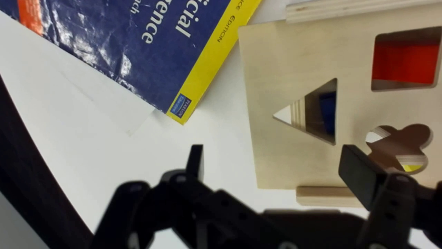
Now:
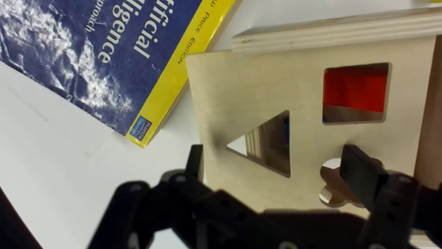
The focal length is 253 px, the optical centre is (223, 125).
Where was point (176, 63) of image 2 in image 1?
[216, 41]
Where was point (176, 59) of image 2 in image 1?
[216, 37]
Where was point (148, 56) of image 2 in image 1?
[189, 36]
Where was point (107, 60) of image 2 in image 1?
[150, 40]
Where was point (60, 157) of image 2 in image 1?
[103, 135]
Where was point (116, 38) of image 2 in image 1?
[159, 19]
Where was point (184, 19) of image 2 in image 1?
out of view
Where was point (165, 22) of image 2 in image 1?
[206, 1]
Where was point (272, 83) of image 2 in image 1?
[321, 53]
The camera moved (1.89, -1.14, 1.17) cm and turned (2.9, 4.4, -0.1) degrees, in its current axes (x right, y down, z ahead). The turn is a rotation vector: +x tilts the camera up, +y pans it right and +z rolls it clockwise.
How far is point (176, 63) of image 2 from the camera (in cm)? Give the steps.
In image 1: (216, 41)
Lens distortion: small
Corrected for the turn = (216, 41) rotated by (-2.9, -4.4, 0.1) degrees = (197, 55)
Shift in x = 197 − 176 = 21 px
Pixels from centre = 197 − 223 = -26 px
Depth = (focal length × move right − pixels from centre × move ahead) / shift = (253 × 1.89 − (-26) × 1.17) / 21 = (478.17 − (-30.42)) / 21 = 508.59 / 21 = 24.2 cm
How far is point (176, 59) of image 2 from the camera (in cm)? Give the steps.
In image 1: (216, 37)
Lens distortion: small
Corrected for the turn = (216, 37) rotated by (-2.9, -4.4, 0.1) degrees = (197, 51)
Shift in x = 197 − 176 = 21 px
Pixels from centre = 197 − 223 = -26 px
Depth = (focal length × move right − pixels from centre × move ahead) / shift = (253 × 1.89 − (-26) × 1.17) / 21 = (478.17 − (-30.42)) / 21 = 508.59 / 21 = 24.2 cm
